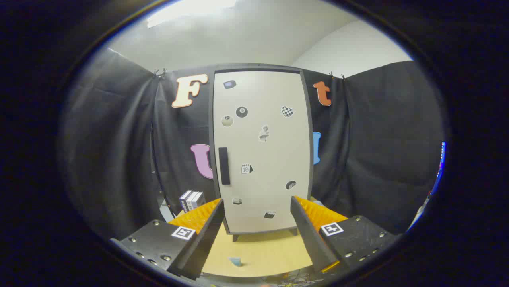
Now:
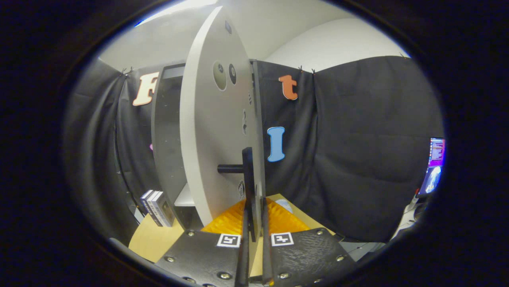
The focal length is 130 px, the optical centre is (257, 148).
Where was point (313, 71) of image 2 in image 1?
[343, 77]
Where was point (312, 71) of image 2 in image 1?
[342, 76]
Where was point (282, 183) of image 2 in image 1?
[316, 187]
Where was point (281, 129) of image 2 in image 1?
[318, 134]
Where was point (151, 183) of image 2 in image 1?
[188, 184]
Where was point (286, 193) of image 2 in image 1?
[318, 195]
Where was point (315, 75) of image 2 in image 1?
[345, 81]
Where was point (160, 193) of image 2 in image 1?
[200, 193]
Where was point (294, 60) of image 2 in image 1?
[322, 65]
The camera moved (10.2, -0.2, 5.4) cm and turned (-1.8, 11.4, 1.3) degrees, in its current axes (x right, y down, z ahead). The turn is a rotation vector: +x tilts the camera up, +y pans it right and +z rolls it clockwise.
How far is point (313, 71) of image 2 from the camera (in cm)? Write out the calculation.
Match in image 1: (343, 77)
Lens distortion: too large to triangulate
Depth ≈ 107.6 cm
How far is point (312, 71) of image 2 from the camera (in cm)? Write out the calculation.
Match in image 1: (342, 76)
Lens distortion: too large to triangulate
Depth ≈ 109.0 cm
